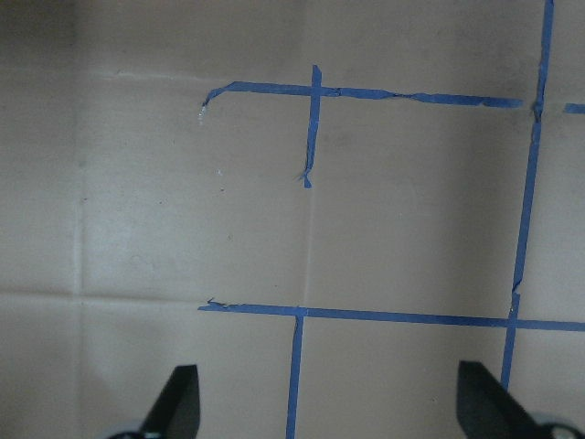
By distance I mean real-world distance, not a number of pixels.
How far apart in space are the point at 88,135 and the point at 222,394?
12.68 inches

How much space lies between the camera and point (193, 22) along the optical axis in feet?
1.438

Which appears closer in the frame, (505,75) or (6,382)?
(505,75)

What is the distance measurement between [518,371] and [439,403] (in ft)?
0.322

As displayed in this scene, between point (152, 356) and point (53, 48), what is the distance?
1.137ft

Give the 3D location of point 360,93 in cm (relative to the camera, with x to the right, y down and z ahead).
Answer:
(7.0, -13.3, 44.8)

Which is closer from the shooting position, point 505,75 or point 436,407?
point 505,75

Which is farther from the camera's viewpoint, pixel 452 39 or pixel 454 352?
pixel 454 352

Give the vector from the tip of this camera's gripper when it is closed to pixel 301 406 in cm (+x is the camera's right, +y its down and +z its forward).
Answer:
(-0.4, 15.8, 33.0)

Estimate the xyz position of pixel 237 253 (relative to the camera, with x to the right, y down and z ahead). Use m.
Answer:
(-0.063, 0.038, 0.468)

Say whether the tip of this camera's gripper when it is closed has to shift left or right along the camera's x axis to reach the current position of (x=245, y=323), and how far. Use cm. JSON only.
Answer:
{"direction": "left", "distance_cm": 6.7}

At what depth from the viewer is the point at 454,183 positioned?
460 mm

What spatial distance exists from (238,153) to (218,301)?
165 mm

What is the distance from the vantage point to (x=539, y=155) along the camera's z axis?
45.7 cm

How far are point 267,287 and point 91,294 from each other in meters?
0.195

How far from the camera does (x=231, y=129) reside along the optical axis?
0.452 meters

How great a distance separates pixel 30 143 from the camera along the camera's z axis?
45.2 centimetres

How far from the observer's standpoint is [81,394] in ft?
1.593

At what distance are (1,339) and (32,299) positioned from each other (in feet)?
0.201

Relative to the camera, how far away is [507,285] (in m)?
0.474

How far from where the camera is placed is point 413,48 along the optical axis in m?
0.443

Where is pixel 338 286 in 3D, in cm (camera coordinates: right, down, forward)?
(4.9, 7.5, 47.3)

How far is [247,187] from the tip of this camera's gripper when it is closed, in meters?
0.319

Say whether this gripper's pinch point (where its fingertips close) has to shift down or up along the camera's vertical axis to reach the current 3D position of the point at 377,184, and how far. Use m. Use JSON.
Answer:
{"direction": "up", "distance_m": 0.096}

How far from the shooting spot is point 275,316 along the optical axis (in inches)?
18.76
